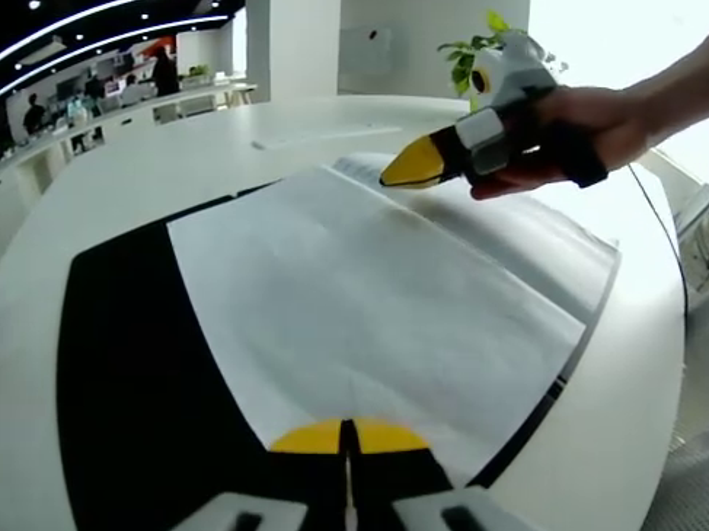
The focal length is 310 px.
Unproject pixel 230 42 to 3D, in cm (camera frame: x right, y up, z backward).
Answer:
(-258.8, 483.1, -490.3)

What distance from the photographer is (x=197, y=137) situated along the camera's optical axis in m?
0.534

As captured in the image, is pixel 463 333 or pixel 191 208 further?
pixel 191 208

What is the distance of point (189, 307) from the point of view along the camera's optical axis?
6.64 inches

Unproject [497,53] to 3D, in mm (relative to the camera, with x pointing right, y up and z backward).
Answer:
(121, 181, -193)

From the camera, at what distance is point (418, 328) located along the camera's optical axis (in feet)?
0.526

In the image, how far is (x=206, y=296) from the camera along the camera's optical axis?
176mm

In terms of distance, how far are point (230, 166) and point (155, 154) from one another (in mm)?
238

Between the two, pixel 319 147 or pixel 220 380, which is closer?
pixel 220 380

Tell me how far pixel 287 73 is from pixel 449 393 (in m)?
2.933

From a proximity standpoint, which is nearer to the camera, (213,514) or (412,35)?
(213,514)

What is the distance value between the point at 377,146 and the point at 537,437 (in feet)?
1.434

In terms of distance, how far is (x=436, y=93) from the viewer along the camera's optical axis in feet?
8.270

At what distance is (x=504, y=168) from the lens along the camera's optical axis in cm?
20.9

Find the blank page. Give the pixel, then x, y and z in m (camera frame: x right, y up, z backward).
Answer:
(355, 281), at (0.001, -0.010, -0.189)

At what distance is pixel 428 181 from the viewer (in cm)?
21.6

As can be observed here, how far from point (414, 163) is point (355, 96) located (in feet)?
3.341

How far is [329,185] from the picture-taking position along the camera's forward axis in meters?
0.293
